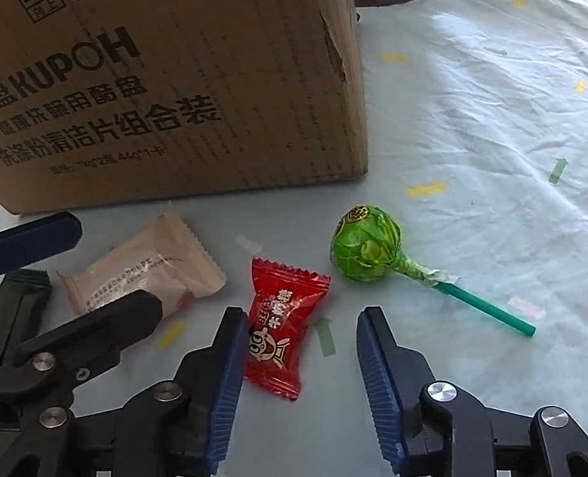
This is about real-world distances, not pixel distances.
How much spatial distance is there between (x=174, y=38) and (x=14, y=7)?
0.197 feet

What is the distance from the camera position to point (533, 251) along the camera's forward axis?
12.5cm

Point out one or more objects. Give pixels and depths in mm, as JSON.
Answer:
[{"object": "red candy", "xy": [283, 334], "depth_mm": 126}, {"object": "pale blue cloth", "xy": [581, 170], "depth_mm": 134}, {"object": "dark green wrapper", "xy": [13, 315], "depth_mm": 164}, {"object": "green lollipop", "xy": [366, 246], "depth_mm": 123}]

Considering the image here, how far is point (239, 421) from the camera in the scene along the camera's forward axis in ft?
0.405

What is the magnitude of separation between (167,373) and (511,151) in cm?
17.0

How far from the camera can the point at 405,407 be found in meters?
0.076

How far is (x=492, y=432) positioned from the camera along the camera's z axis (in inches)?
2.49

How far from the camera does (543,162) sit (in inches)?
5.59

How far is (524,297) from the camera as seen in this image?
118 mm

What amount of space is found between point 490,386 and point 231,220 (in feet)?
0.401

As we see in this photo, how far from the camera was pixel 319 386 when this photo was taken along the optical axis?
12.4cm

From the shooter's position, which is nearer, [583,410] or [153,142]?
[583,410]

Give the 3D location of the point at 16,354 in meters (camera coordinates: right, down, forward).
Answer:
(-0.078, 0.034, 0.087)

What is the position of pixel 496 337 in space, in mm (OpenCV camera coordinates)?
(67, 34, 115)

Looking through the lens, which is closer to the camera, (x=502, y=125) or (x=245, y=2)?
(x=245, y=2)

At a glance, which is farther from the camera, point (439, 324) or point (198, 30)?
point (439, 324)

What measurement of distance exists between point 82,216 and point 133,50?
0.124 metres

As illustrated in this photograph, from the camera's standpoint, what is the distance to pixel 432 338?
12.2cm
